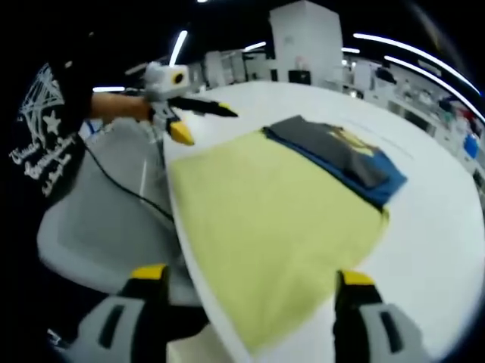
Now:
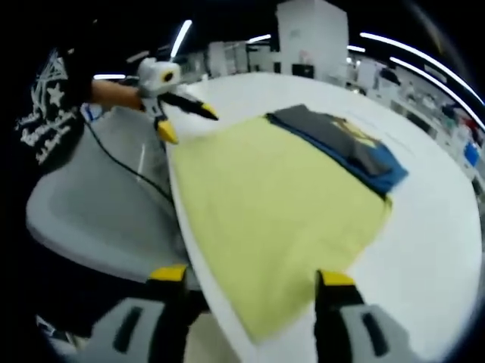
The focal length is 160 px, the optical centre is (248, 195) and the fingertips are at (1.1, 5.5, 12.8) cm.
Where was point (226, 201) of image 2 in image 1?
[223, 219]
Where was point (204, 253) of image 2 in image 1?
[203, 268]
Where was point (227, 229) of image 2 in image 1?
[224, 246]
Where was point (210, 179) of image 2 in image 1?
[208, 198]
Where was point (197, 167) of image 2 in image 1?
[196, 186]
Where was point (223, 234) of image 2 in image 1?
[221, 251]
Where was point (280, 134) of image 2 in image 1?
[276, 148]
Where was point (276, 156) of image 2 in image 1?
[272, 173]
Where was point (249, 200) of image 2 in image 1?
[246, 218]
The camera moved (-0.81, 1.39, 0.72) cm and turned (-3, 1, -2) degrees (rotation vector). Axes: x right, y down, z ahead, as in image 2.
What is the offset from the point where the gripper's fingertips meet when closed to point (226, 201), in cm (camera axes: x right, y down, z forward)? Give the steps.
Match in image 1: (223, 219)
Lens distortion: small
With the camera's turn undone = (223, 219) rotated by (3, -1, 2) degrees = (220, 210)
Parallax in y = 210 - 201 = 9 px, too small to triangulate
Depth: about 19.6 cm
Right of the camera = (x - centre x) * depth / focal length = (226 - 248) * 19.6 / 160 = -2.7 cm
Down from the camera = (y - centre y) * depth / focal length = (201 - 195) * 19.6 / 160 = 0.7 cm
From the fingertips = (right, down, depth) - fingertips = (-2.7, 0.7, 19.6) - (1.1, 5.5, 12.8) = (-3.8, -4.8, 6.8) cm
Would the fingertips close on that exact spot? no
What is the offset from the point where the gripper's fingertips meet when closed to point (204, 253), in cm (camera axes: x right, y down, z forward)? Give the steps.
Match in image 1: (203, 268)
Lens distortion: small
With the camera's turn undone = (203, 268) rotated by (3, -1, 2) degrees = (199, 257)
Parallax in x = 199 - 204 = -5 px, too small to triangulate
Depth: about 15.1 cm
Right of the camera: about -4.5 cm
Down from the camera: about 6.0 cm
From the fingertips = (right, down, depth) - fingertips = (-4.5, 6.0, 15.1) - (1.1, 5.5, 12.8) = (-5.6, 0.5, 2.3) cm
Would the fingertips close on that exact spot? no
